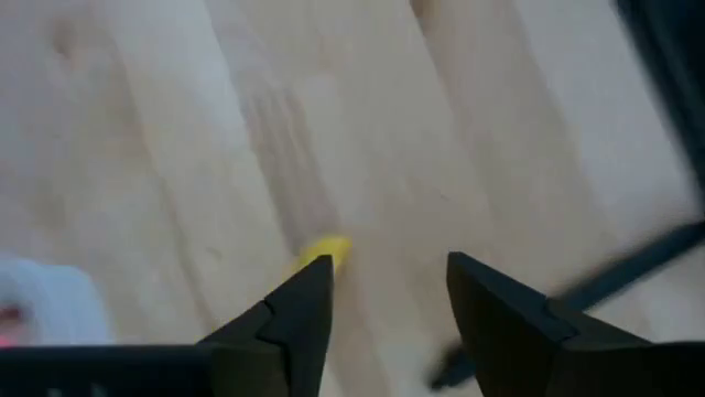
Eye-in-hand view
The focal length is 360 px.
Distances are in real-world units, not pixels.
(1) Tell me the distance between the point at (679, 170) and the point at (458, 190). Reply in plain English.
Solution: Approximately 3.8 in.
(2) In three-dimensional space, how far apart are the point at (685, 28) and the point at (467, 104)? Reply in plain English.
Solution: I'd say 4.1 in.
(3) What's the distance from my viewpoint to the point at (75, 136)? Reply in plain English.
Solution: About 6.3 in.
(4) Tell me the distance from the viewpoint to the point at (679, 170). Reply in plain English.
Solution: Maybe 6.1 in.
(5) Give me the depth of the point at (467, 104). Reply in plain English.
Solution: It's roughly 6.2 in from the lens.
